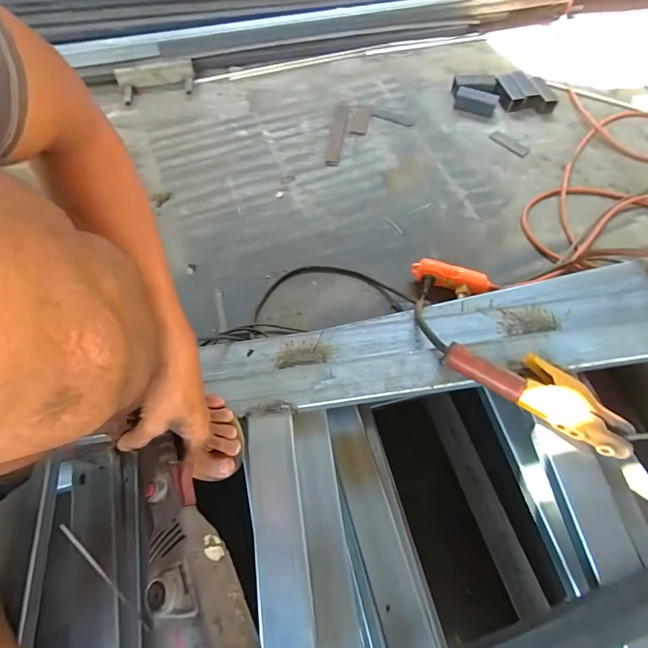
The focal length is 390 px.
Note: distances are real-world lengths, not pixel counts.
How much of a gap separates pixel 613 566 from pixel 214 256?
97.5 centimetres

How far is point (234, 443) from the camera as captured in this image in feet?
1.65

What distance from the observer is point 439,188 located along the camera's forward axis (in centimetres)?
114.8

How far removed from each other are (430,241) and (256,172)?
0.57 m

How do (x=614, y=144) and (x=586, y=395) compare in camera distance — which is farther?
(x=614, y=144)

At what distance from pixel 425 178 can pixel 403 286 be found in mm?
404

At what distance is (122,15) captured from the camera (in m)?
1.49

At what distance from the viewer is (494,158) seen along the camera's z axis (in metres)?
1.20

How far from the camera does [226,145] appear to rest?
1.25m

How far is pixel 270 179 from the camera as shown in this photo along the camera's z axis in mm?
1175

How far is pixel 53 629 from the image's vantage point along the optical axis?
677 millimetres

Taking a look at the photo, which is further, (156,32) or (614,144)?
(156,32)

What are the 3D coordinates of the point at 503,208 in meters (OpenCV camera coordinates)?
(0.508, -0.328, 1.108)

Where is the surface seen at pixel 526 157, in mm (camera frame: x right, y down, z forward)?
(620, -511, 1201)

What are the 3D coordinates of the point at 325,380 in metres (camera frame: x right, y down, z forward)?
(0.001, 0.080, 0.552)

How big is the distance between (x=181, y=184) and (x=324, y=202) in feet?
1.44

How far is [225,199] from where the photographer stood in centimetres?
114.0

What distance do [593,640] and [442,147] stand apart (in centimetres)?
120.4

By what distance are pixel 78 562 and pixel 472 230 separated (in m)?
1.17

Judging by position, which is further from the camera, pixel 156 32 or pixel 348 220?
pixel 156 32

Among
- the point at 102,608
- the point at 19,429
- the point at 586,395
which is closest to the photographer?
the point at 19,429

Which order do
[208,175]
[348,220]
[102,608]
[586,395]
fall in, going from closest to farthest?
1. [586,395]
2. [102,608]
3. [348,220]
4. [208,175]

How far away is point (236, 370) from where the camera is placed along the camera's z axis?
0.59 meters
